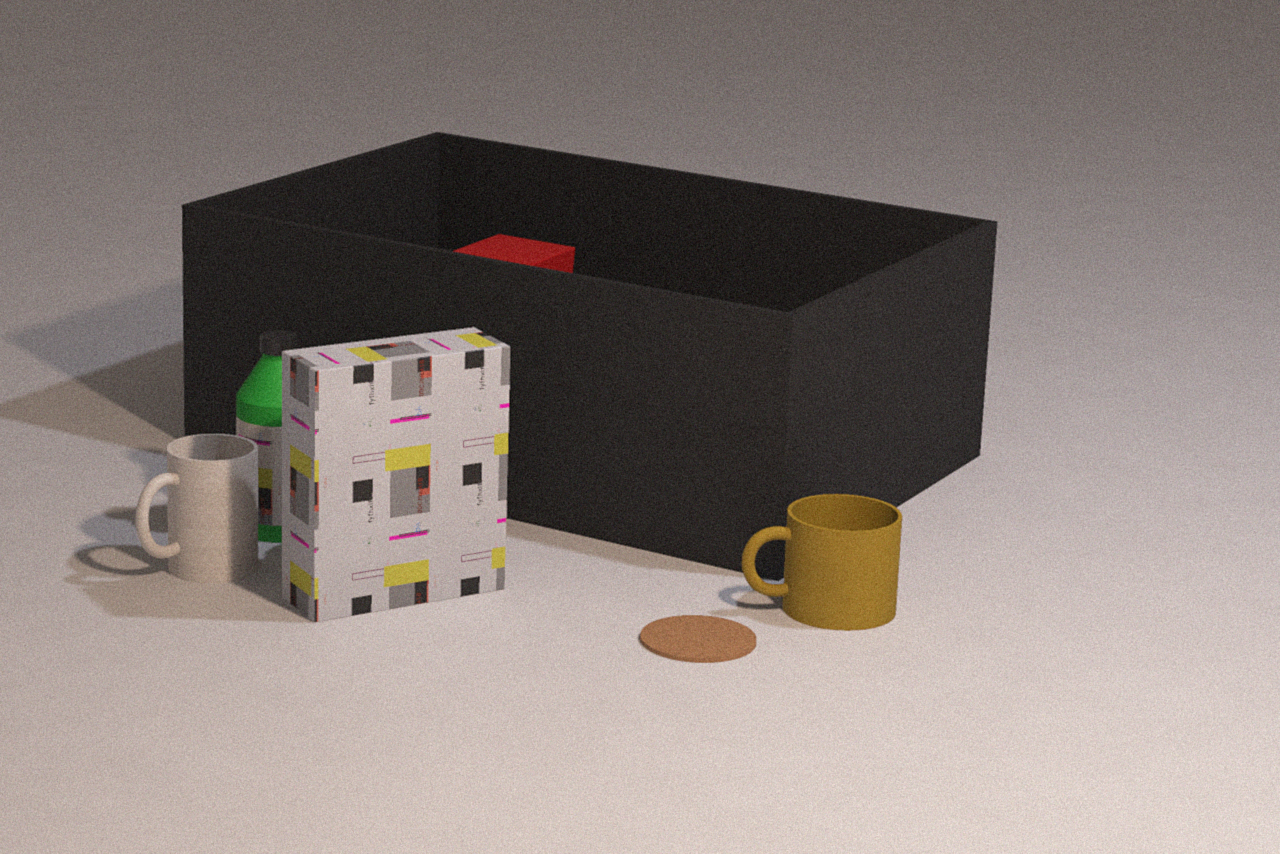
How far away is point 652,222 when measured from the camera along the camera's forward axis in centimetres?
277.8

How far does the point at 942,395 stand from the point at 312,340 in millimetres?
552

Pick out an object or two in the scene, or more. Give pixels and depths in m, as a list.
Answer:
- mug [835,562]: 2.226 m
- box [394,472]: 2.217 m

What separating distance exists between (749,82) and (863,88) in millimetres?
170

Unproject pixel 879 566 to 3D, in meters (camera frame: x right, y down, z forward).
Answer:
(0.183, 0.107, 2.235)

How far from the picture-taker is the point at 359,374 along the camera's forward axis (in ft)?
7.146

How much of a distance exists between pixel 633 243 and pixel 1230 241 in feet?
3.320

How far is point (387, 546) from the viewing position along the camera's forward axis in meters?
2.232

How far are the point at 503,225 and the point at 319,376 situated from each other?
2.392ft

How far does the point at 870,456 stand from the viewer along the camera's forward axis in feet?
8.053

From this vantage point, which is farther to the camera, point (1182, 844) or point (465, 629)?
point (465, 629)

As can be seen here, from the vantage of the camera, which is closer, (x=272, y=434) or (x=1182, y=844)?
(x=1182, y=844)

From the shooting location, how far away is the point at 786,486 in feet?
7.613

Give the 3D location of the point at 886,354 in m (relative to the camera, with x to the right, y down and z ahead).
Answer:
(0.206, -0.061, 2.445)

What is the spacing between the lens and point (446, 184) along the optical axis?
288.7cm

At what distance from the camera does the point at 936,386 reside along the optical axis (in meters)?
2.552

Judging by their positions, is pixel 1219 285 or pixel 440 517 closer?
pixel 440 517

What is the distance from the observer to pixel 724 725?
6.756 feet
